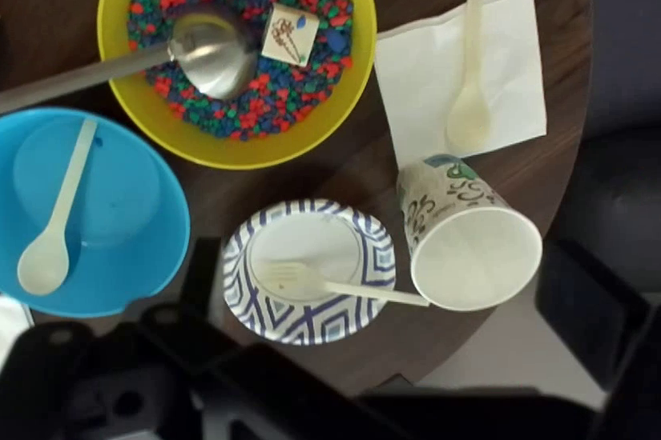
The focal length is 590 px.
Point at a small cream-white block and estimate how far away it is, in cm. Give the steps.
Position in the image: (292, 26)
Opposite edges: (282, 61), (297, 10)
Size in pixels = √((297 − 282)² + (61 − 10)²) = 53 px
True size ≈ 3.2 cm
Distance from the camera = focal length × true size / size in pixels = 590 × 3.2 / 53 = 35.6 cm
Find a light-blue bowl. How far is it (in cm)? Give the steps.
Position in the image: (128, 226)
Opposite edges: (23, 302), (111, 121)
Size in pixels = √((111 − 23)² + (302 − 121)²) = 201 px
True size ≈ 15.9 cm
Distance from the camera = focal length × true size / size in pixels = 590 × 15.9 / 201 = 46.7 cm
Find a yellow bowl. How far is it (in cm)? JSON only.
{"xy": [224, 154], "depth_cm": 41.9}
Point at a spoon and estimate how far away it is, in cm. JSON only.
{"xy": [43, 266], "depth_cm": 47.4}
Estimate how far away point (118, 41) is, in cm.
38.2
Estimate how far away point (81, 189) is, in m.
0.483
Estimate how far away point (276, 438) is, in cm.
8.1
